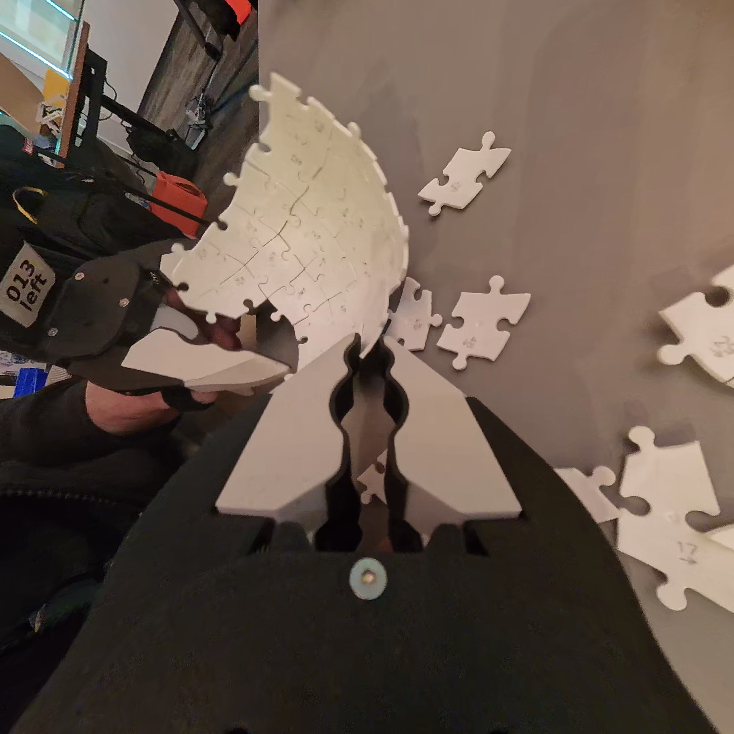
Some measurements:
Tell me the distance from the camera to pixel (474,107). [inches]
5.8 inches
camera to pixel (222,267) distance pls
[inches]
7.0 inches
please estimate depth for pixel (452,49)
[inches]
6.3 inches
